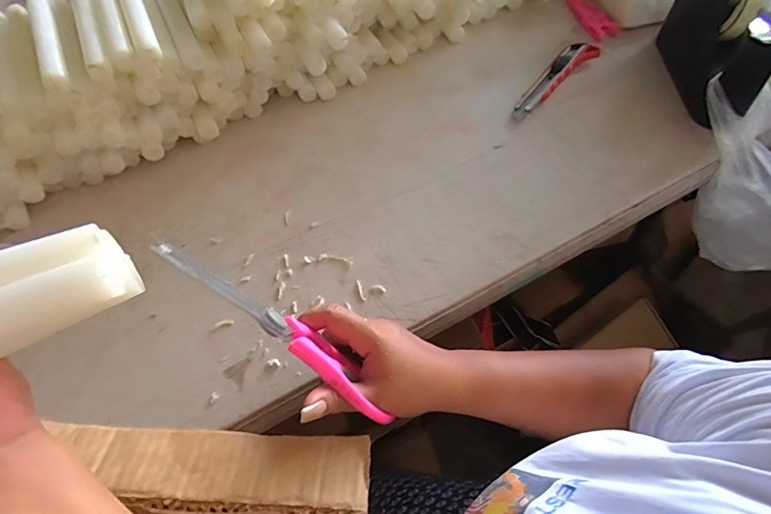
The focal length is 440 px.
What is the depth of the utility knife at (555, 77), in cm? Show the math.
Edges: (511, 117), (596, 45)
Actual size across the view ≈ 14.1 cm
Size in the image = √((596 - 511)² + (117 - 45)²) = 111 px
Depth = focal length × actual size / size in the image = 440 × 14.1 / 111 = 55.9 cm
